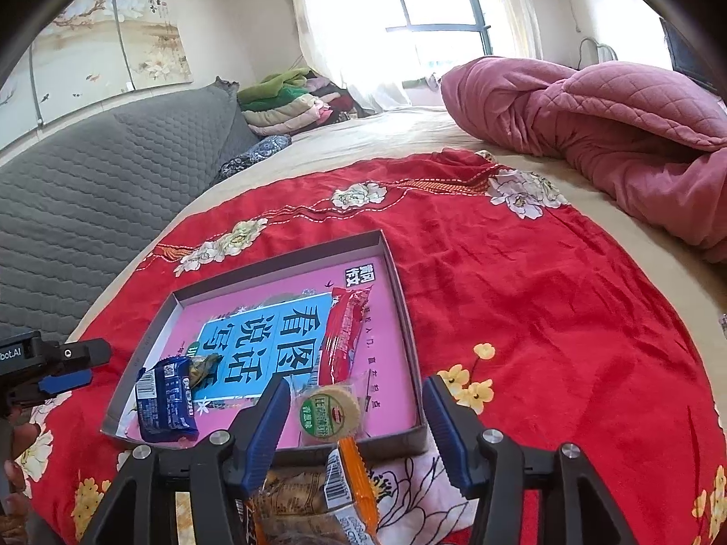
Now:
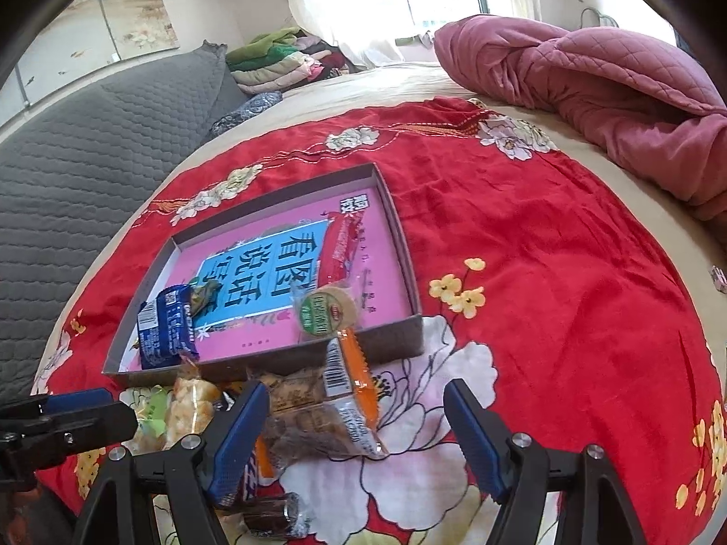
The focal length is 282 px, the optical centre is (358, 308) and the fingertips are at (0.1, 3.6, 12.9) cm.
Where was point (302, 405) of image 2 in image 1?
[302, 514]
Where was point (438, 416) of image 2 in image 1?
[438, 521]
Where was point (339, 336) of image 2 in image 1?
[340, 446]
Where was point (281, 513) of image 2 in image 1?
out of view
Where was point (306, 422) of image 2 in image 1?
[306, 528]
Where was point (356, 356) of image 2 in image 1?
[357, 466]
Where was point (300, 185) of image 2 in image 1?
[305, 251]
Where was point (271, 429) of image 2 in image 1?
[272, 528]
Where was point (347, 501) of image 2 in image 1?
out of view
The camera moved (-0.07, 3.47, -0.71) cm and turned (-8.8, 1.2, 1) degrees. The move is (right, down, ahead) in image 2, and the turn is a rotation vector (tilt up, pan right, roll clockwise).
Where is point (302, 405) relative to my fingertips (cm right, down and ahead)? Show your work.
Same point in image 1: (302, 514)
Lens distortion: too large to triangulate
Depth by eye ≈ 12.6 cm
Right of the camera ≈ -2.6 cm
Down from the camera ≈ 4.6 cm
From the fingertips = (right, down, depth) - fingertips = (-2.6, 4.6, 12.6) - (0.1, 3.6, 12.9) = (-2.7, 1.0, -0.3) cm
Between the fingers? maybe
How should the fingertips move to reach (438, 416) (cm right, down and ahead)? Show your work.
Same point in image 1: (438, 521)
Lens distortion: too large to triangulate
Depth by eye ≈ 13.7 cm
Right of the camera ≈ 4.2 cm
Down from the camera ≈ 5.7 cm
From the fingertips = (right, down, depth) - fingertips = (4.2, 5.7, 13.7) - (0.1, 3.6, 12.9) = (4.1, 2.1, 0.8) cm
Between the fingers? no
